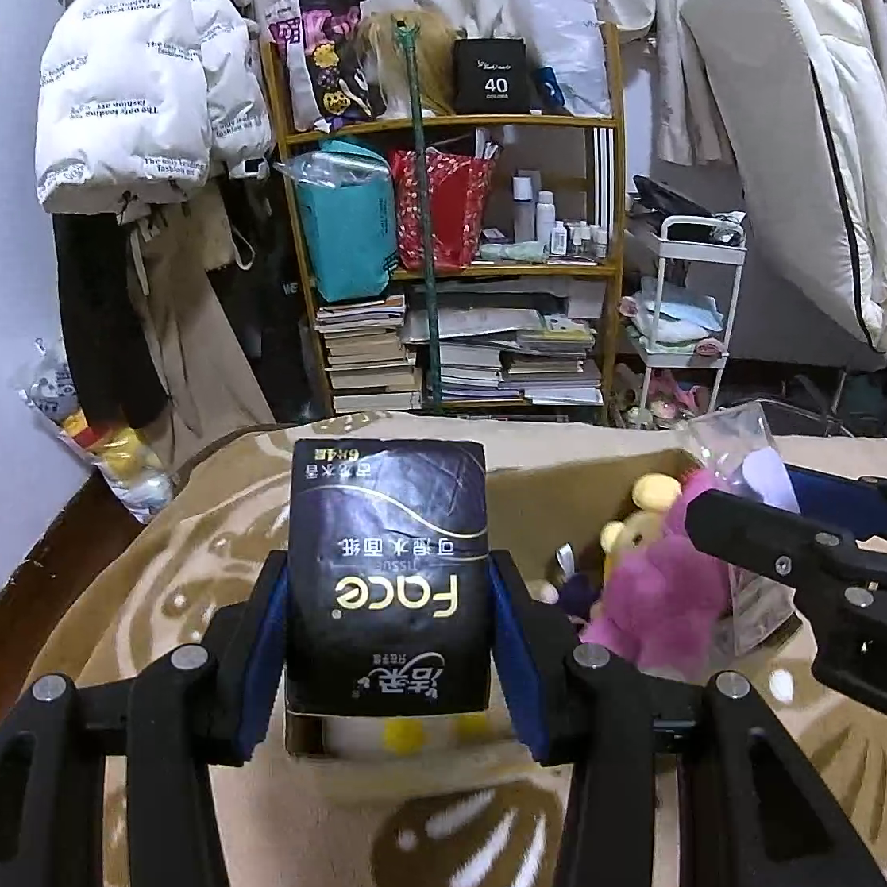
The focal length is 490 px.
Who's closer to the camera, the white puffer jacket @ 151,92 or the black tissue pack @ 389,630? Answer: The black tissue pack
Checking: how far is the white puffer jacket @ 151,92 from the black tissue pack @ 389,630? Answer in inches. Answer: Roughly 30.7in
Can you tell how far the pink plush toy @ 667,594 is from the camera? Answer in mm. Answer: Roughly 170mm
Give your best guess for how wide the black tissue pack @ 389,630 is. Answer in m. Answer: Roughly 0.044m
